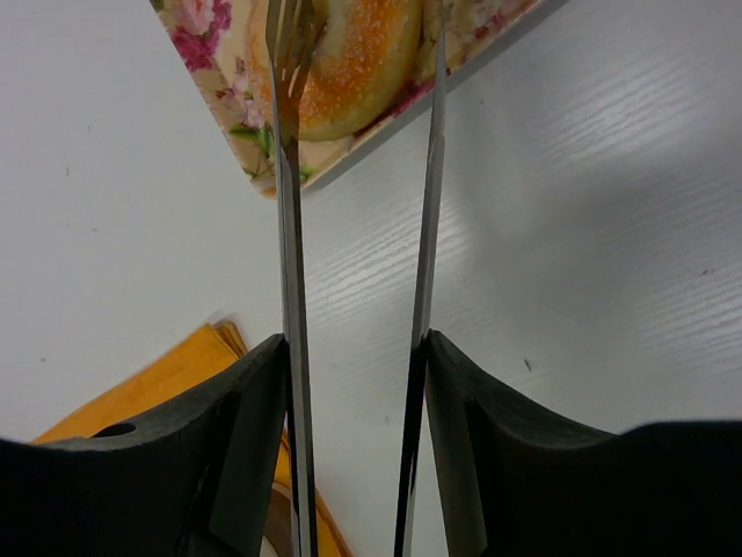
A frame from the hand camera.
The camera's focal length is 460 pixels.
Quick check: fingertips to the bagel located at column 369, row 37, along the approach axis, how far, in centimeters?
Approx. 11.8cm.

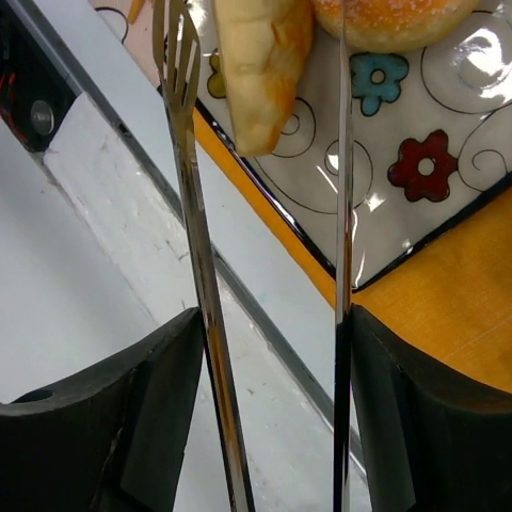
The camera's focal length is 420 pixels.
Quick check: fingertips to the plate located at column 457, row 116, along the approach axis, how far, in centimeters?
Approx. 11.5cm.

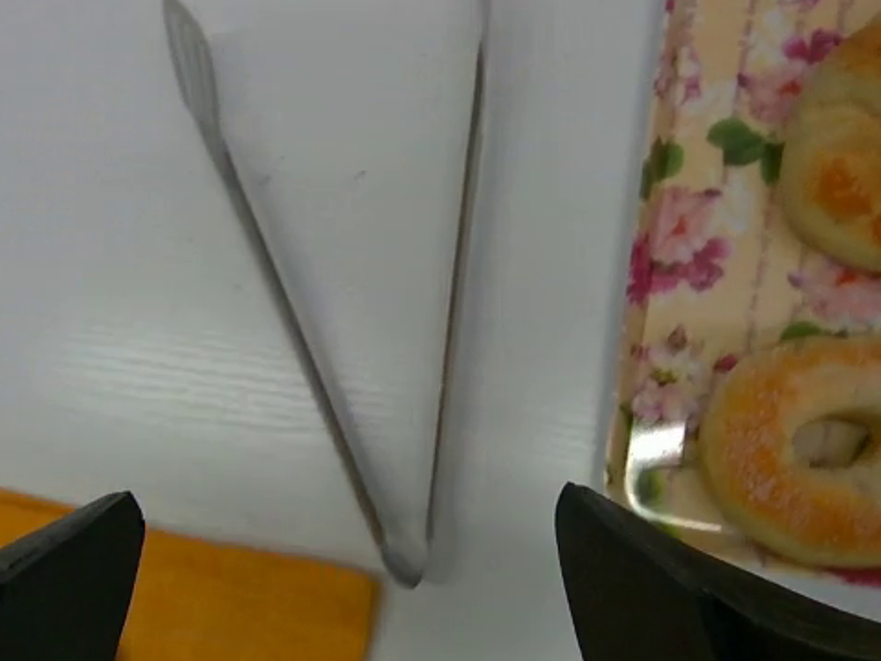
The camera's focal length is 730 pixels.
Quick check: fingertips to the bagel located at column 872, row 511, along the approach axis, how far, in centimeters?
Approx. 5.0cm.

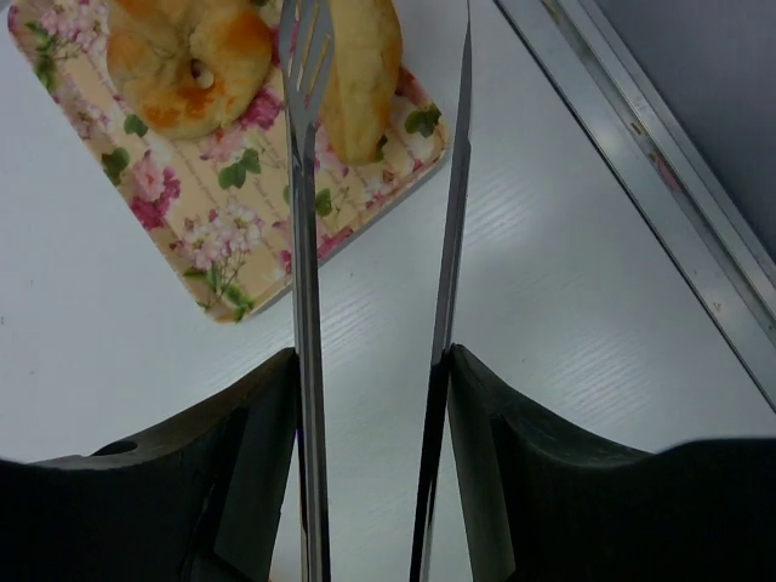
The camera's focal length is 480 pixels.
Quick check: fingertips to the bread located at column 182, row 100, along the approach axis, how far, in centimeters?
Approx. 22.5cm.

